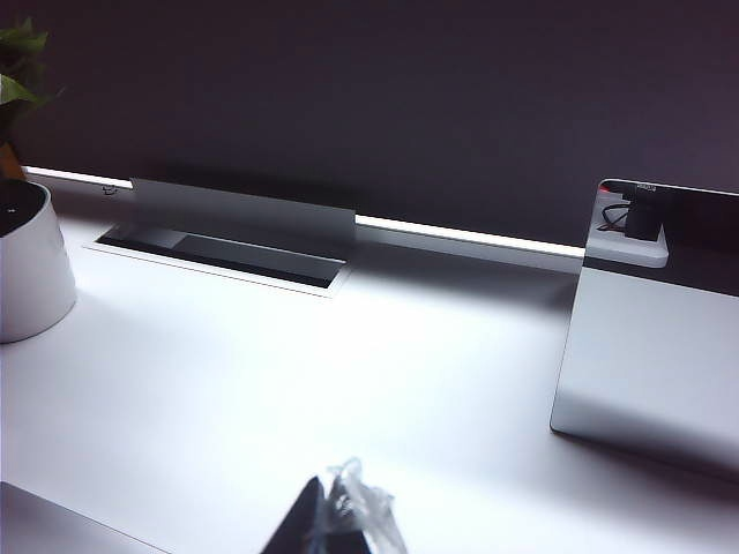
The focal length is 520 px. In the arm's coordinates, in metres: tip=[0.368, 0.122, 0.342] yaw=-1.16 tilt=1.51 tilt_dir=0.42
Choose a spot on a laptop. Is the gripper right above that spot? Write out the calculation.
Laptop: pixel (40, 524)
Where the gripper would land: below the picture
Gap right in the picture ≈ -0.282 m
Gap up in the picture ≈ 0.163 m
Picture right, in the arm's axes = (cos(yaw), sin(yaw)) = (cos(-1.16), sin(-1.16)) = (0.399, -0.917)
Picture up, in the arm's axes = (-sin(yaw), cos(yaw)) = (0.917, 0.399)
Move = gap right × picture right + gap up × picture up = -0.282 × (0.399, -0.917) + 0.163 × (0.917, 0.399) = (0.037, 0.324) m
Goal = tip + move = (0.368, 0.122) + (0.037, 0.324) = (0.405, 0.446) m
Length of the move = √(0.037² + 0.324²) = 0.326 m
Lined up (within 0.02 m)? 0.326 ≥ 0.02, so no
